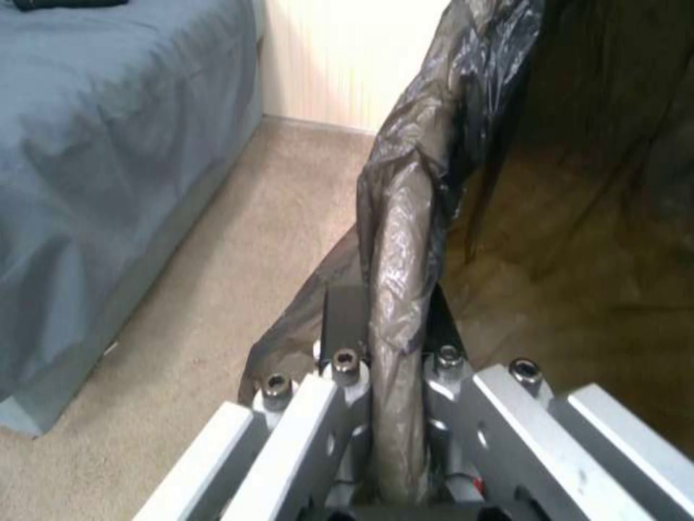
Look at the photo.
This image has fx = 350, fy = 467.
Compare the depth of pixel 60,363 and pixel 378,111. Which is farther? Answer in a sentence.
Answer: That's pixel 378,111.
From where this photo was taken, how far away is pixel 69,412? A rough figure will do. Tell me briefly.
Answer: Roughly 49 centimetres from the viewpoint.
Next, the distance between pixel 293,211 and pixel 60,363. A rough figure will do. Tell me briefly.
Answer: ~45 centimetres
